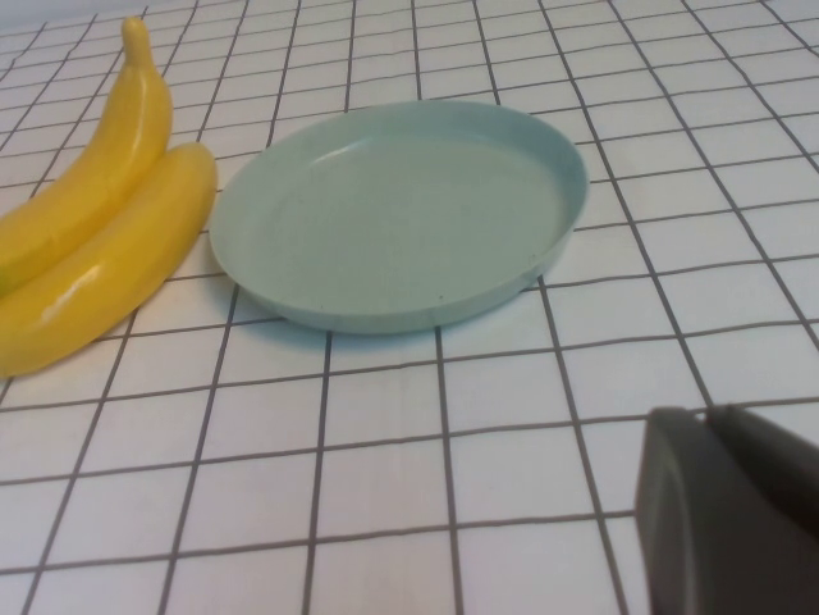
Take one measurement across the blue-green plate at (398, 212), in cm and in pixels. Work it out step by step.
Physical size ≈ 18.4 cm
Edge pixels: (210, 242), (586, 195)
Size in the image = √((586 − 210)² + (242 − 195)²) = 379 px
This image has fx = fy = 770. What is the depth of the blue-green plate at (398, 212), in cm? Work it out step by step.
Depth = focal length × physical size / size in the image = 770 × 18.4 / 379 = 37.4 cm
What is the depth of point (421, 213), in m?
0.402
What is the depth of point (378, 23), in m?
0.620
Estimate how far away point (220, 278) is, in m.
0.385
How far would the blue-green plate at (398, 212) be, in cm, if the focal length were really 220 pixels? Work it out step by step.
Depth = focal length × physical size / size in the image = 220 × 18.4 / 379 = 10.7 cm
